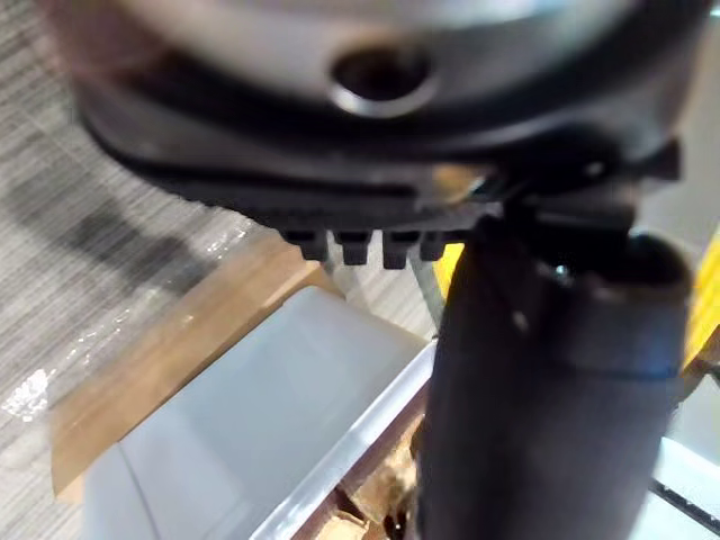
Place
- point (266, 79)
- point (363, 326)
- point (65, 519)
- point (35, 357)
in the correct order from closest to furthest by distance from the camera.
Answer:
point (266, 79)
point (363, 326)
point (35, 357)
point (65, 519)

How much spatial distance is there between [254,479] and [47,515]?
79.0cm

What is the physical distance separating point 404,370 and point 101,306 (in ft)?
2.03

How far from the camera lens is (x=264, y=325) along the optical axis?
59.3cm

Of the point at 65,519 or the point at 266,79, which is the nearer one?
the point at 266,79

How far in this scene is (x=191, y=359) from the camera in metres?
0.60

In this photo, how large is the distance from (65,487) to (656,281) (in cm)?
82.7

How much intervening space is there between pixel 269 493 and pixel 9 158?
0.60 metres

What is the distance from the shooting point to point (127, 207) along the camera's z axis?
1.978 ft

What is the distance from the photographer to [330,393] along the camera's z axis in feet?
1.44

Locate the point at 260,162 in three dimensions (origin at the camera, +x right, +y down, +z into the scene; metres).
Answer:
(-0.017, -0.019, 0.051)

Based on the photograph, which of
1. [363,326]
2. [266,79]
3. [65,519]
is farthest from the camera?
[65,519]

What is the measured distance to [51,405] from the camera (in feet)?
2.20

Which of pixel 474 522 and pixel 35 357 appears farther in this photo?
pixel 35 357

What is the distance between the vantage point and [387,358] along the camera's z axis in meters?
0.44

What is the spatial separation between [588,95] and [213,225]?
78.1 centimetres

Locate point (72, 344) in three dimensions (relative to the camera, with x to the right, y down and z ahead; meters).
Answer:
(-0.585, 0.105, 0.645)

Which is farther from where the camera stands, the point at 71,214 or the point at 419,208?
the point at 71,214

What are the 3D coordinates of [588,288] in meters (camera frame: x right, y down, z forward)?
(0.028, 0.000, 0.044)

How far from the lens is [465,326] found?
0.198 ft

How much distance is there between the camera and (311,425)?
417 mm

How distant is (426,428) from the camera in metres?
0.07

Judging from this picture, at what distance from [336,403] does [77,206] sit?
54.8 cm
